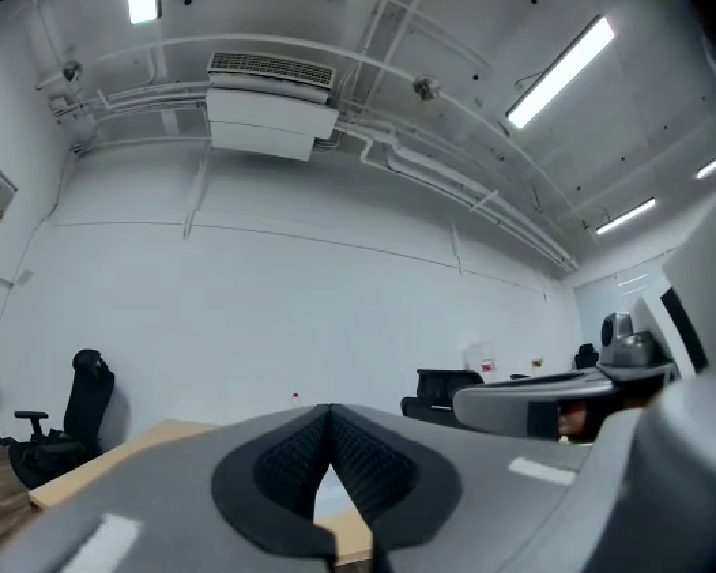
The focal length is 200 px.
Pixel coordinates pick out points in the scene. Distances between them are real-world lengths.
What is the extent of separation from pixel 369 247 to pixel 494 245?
7.774 feet

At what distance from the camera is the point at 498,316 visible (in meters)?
2.413

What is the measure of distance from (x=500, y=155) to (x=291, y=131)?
10.401ft

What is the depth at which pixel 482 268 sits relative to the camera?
2.577m

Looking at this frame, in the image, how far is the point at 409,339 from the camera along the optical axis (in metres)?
1.694

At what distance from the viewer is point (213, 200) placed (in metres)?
1.420

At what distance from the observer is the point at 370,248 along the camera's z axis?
186.0 centimetres

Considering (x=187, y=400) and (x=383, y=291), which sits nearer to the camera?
(x=187, y=400)

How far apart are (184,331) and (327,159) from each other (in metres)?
2.169

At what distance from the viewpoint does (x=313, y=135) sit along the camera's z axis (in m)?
1.486

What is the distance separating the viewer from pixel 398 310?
174.7cm

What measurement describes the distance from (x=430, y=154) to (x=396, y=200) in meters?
1.003

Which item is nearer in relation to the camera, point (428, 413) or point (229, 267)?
point (428, 413)

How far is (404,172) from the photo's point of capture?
179.1cm

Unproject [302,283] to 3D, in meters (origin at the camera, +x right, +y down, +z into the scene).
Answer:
(-0.403, -0.023, 1.471)

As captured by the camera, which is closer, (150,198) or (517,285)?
(150,198)

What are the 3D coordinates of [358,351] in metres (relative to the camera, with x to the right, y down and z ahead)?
(0.011, 0.481, 1.468)

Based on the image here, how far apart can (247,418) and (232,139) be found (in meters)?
2.130

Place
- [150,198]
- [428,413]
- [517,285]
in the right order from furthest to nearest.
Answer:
[517,285] > [150,198] > [428,413]

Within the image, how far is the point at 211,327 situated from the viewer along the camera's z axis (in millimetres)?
1100

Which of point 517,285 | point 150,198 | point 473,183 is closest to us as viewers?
point 150,198

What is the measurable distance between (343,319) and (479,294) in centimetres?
180.7

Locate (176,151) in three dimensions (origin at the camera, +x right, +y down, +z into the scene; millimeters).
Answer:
(-1720, -1395, 1376)
